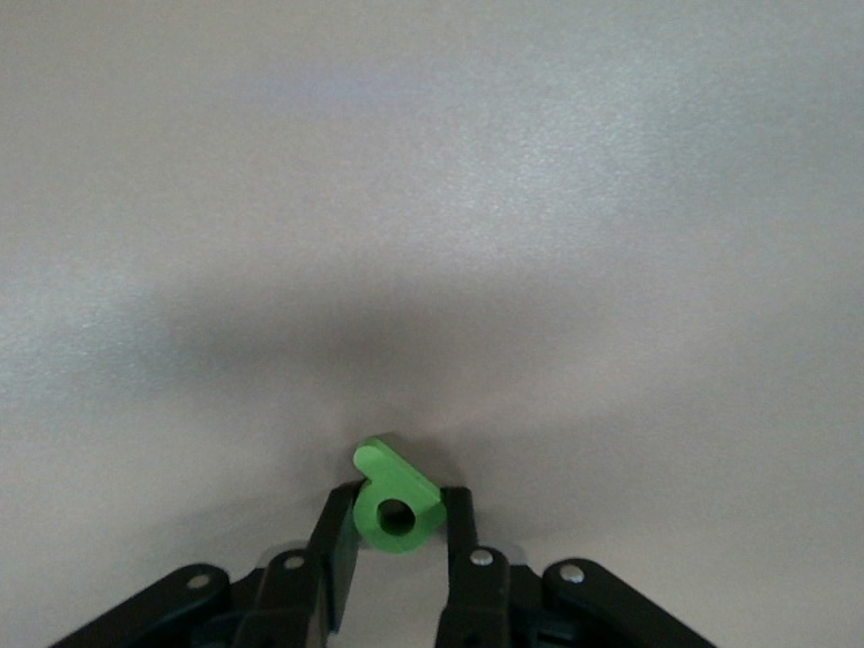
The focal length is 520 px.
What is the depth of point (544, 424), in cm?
15.1
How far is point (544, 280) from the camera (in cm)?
14.6
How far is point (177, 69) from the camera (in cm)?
13.8
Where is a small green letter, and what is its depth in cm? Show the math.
Pixel: (397, 496)
Opposite edges: (359, 534), (415, 467)
Size in the image = sqrt((415 - 359)^2 + (534 - 467)^2) = 87 px
Real size ≈ 2.4 cm
Distance from the camera = focal length * real size / size in the image = 520 * 2.4 / 87 = 14.3 cm
